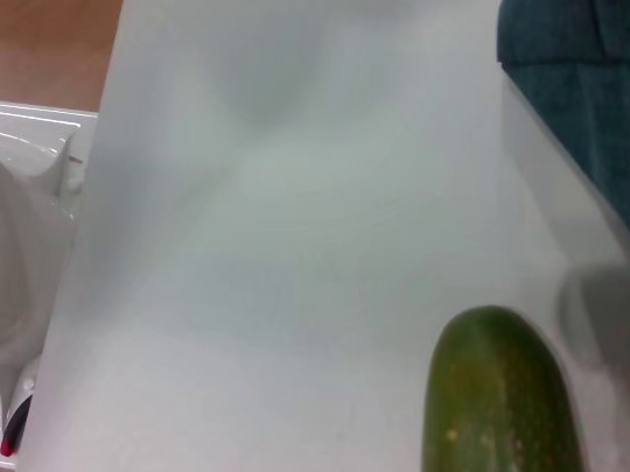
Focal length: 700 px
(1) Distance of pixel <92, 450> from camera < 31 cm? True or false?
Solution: True.
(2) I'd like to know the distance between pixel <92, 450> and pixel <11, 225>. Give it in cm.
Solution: The distance from pixel <92, 450> to pixel <11, 225> is 51.4 cm.
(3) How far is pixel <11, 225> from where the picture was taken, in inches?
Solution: In this image, the depth of pixel <11, 225> is roughly 27.5 in.
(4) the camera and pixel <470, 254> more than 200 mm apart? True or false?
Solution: True.
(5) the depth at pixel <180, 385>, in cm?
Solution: The range from the camera to pixel <180, 385> is 24.5 cm.
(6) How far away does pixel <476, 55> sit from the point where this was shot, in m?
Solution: In this image, the depth of pixel <476, 55> is roughly 0.260 m.
